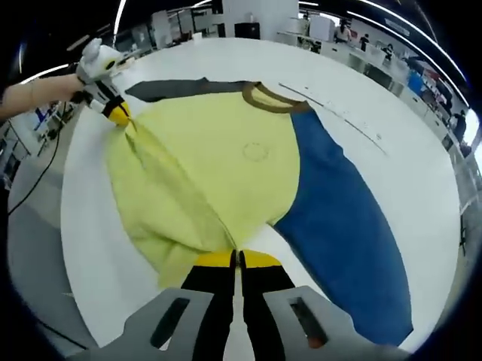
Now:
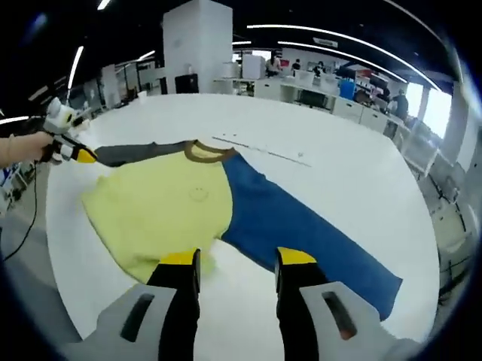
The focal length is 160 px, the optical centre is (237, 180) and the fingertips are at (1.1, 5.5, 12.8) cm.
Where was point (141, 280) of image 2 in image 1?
[151, 261]
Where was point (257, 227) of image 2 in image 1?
[324, 220]
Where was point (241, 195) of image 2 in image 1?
[311, 165]
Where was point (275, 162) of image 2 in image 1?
[352, 136]
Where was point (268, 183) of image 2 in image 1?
[345, 160]
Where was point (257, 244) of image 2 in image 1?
[314, 243]
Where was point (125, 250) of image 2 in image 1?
[137, 217]
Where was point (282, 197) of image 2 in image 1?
[357, 184]
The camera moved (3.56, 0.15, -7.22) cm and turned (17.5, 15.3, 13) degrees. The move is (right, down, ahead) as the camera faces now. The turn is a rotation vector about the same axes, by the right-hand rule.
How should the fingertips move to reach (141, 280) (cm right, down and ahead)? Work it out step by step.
Match in image 1: (151, 261)
Lens distortion: too large to triangulate
Estimated depth ≈ 15.4 cm
Right of the camera ≈ -12.9 cm
Down from the camera ≈ 13.5 cm
Offset = (right, down, depth) − fingertips = (-12.9, 13.5, 15.4) − (1.1, 5.5, 12.8) = (-14.0, 8.0, 2.6) cm
Would the fingertips close on that exact spot? no
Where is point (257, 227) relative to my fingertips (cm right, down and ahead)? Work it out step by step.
Match in image 1: (324, 220)
Lens distortion: too large to triangulate
Estimated depth ≈ 22.6 cm
Right of the camera ≈ 2.8 cm
Down from the camera ≈ 6.8 cm
Offset = (right, down, depth) − fingertips = (2.8, 6.8, 22.6) − (1.1, 5.5, 12.8) = (1.7, 1.3, 9.8) cm
Would the fingertips close on that exact spot? no
